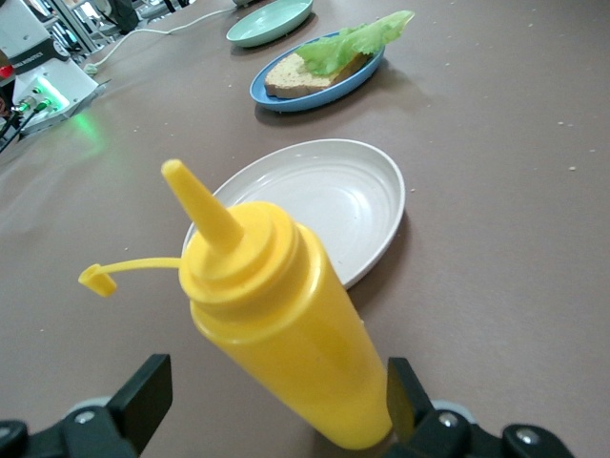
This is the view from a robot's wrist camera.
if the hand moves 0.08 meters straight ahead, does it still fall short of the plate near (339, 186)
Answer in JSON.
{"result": true}
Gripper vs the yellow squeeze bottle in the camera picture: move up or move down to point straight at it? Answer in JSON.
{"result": "up"}
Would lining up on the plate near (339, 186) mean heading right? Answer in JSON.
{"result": true}
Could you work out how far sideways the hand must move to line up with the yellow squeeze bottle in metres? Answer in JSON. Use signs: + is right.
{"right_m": -0.001}
